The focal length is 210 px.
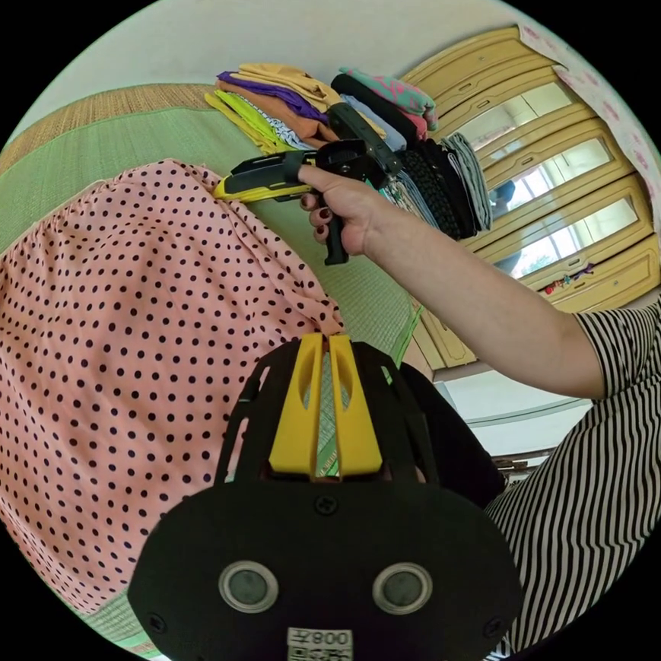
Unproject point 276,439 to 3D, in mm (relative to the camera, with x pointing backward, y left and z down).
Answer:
(-68, 19, 38)

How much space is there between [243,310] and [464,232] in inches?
33.08

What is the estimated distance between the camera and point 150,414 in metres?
0.123

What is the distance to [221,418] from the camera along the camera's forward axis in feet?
0.512

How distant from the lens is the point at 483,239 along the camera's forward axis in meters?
1.031

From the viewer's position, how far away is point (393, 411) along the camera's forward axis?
0.078 metres

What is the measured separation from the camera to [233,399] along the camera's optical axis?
169 millimetres

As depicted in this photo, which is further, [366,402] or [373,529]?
[366,402]

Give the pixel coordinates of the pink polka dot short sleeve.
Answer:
(110, 337)

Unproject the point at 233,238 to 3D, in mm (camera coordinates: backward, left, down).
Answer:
(-211, 107, -103)

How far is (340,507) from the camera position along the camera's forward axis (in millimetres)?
44

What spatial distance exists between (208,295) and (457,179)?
2.888ft

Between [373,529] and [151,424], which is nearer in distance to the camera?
[373,529]

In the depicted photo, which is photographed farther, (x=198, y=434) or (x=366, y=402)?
(x=198, y=434)

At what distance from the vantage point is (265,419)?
74mm

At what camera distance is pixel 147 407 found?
123mm

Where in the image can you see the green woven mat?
(149,135)

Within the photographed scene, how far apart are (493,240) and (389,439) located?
1452 millimetres

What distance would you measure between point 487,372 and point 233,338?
5.905 feet
